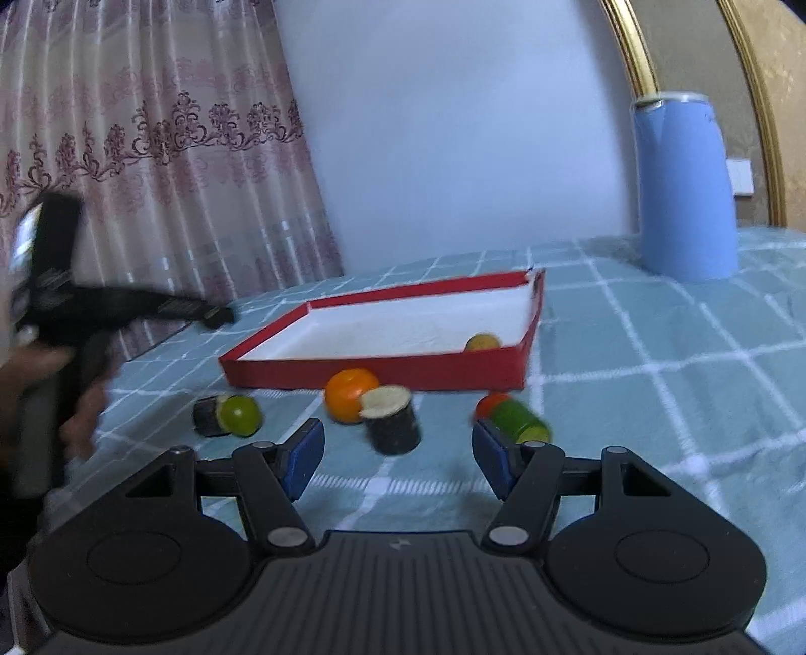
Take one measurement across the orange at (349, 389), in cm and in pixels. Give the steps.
Actual span: about 4.3 cm
Endpoints: (334, 421), (360, 369)
Span in the image = sqrt((360 - 334)^2 + (421 - 369)^2) = 58 px
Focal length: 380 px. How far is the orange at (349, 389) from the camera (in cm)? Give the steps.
Distance = focal length * actual span / span in the image = 380 * 4.3 / 58 = 28.2 cm
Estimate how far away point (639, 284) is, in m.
0.376
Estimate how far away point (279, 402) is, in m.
0.332
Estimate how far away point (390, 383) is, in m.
0.292
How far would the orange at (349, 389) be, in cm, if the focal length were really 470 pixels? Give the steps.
Distance = focal length * actual span / span in the image = 470 * 4.3 / 58 = 34.8 cm
